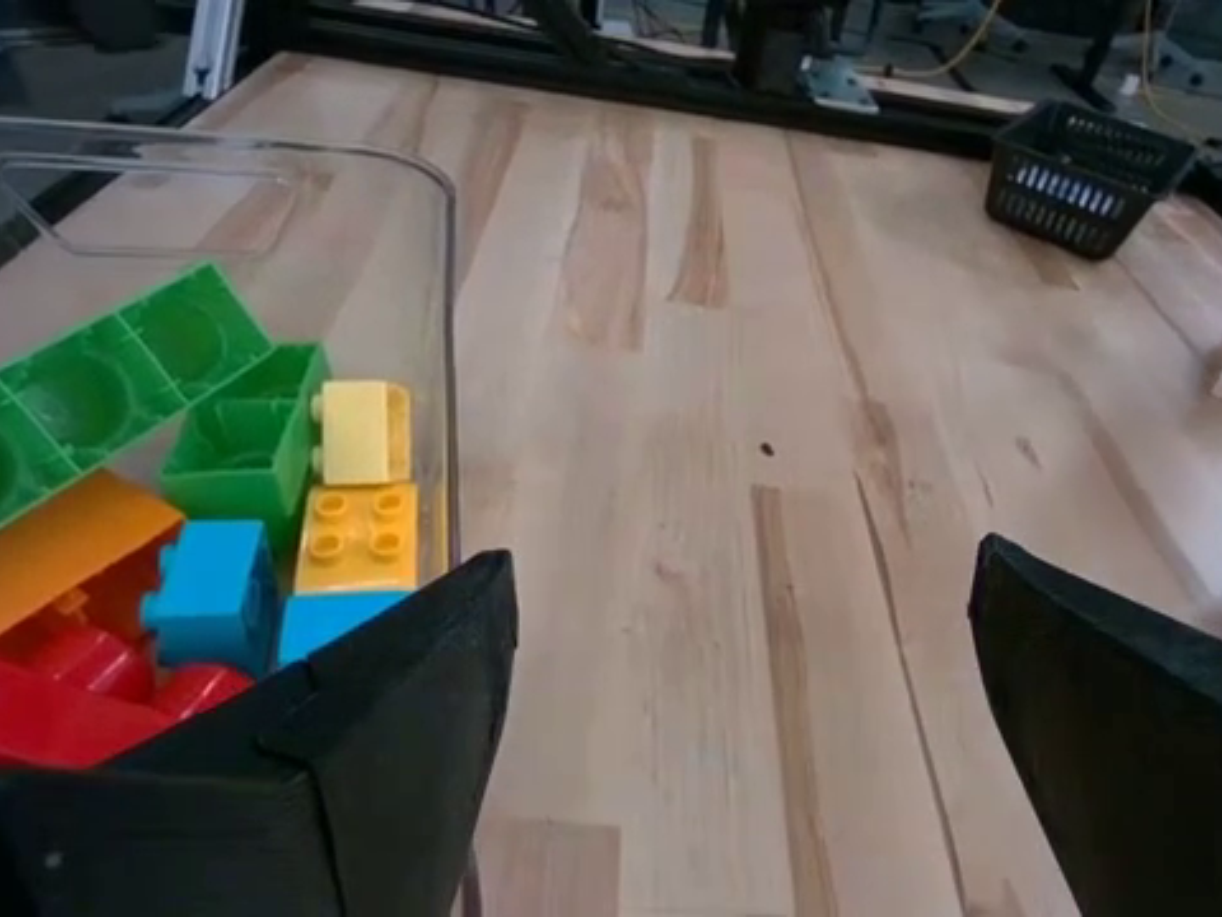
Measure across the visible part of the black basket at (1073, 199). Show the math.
Actual span ≈ 9.8 cm
Edge pixels: (994, 150), (1148, 204)
Span in pixels = √((1148 - 994)² + (204 - 150)²) = 163 px
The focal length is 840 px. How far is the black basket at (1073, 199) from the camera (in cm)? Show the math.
Depth = focal length · actual span / span in pixels = 840 · 9.8 / 163 = 50.5 cm
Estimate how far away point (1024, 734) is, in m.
0.092
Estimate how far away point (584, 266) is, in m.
0.428
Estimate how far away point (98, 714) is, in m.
0.177
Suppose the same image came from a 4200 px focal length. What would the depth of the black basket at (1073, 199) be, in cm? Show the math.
Depth = focal length · actual span / span in pixels = 4200 · 9.8 / 163 = 252.5 cm
